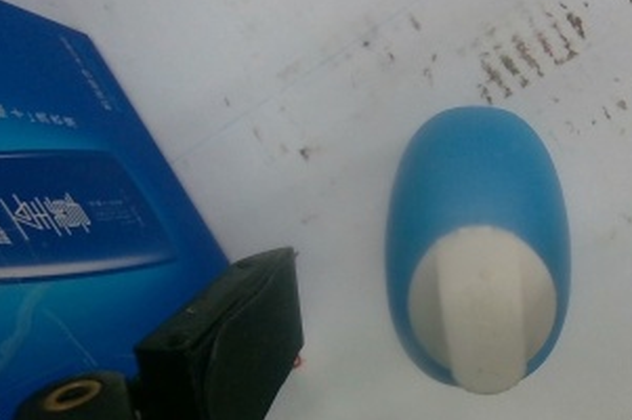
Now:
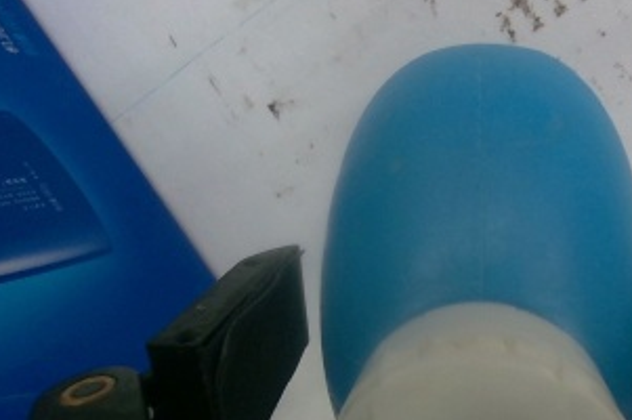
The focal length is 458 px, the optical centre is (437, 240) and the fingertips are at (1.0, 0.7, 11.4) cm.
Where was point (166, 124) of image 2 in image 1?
[216, 165]
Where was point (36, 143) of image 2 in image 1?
[126, 176]
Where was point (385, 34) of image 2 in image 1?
[393, 99]
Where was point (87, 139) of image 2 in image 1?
[156, 175]
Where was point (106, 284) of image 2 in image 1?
[173, 285]
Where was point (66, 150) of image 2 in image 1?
[144, 182]
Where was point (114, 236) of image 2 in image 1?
[177, 250]
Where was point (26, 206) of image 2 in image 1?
[122, 222]
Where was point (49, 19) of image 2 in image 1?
[130, 85]
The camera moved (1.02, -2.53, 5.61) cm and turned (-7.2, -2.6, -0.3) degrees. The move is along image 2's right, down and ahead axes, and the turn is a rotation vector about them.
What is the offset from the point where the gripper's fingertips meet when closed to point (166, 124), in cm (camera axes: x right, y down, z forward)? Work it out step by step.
Match in image 1: (216, 165)
Lens distortion: small
Without the rotation = (216, 165) rotated by (7.2, 2.6, 0.3) degrees = (236, 105)
Parallax in x = 236 - 166 = 70 px
Pixels from centre = 236 - 437 = -201 px
Depth = (focal length * move right - pixels from centre * move ahead) / parallax = (458 * 1.02 - (-201) * 5.61) / 70 = (467.16 - (-1127.61)) / 70 = 1594.77 / 70 = 22.8 cm
Right of the camera = (x - centre x) * depth / focal length = (166 - 437) * 22.8 / 458 = -13.5 cm
Down from the camera = (y - centre y) * depth / focal length = (124 - 240) * 22.8 / 458 = -5.8 cm
Offset = (right, down, depth) - fingertips = (-13.5, -5.8, 22.8) - (1.0, 0.7, 11.4) = (-14.5, -6.5, 11.4) cm
Between the fingers? no
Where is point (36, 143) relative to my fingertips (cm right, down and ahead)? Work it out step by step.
Match in image 1: (126, 176)
Lens distortion: small
Without the rotation = (126, 176) rotated by (7.2, 2.6, 0.3) degrees = (149, 117)
Parallax in x = 149 - 36 = 113 px
Pixels from centre = 149 - 437 = -288 px
Depth = (focal length * move right - pixels from centre * move ahead) / parallax = (458 * 1.02 - (-288) * 5.61) / 113 = (467.16 - (-1615.68)) / 113 = 2082.84 / 113 = 18.4 cm
Right of the camera ~ -16.3 cm
Down from the camera ~ -3.9 cm
Offset = (right, down, depth) - fingertips = (-16.3, -3.9, 18.4) - (1.0, 0.7, 11.4) = (-17.3, -4.6, 7.0) cm
Between the fingers? no
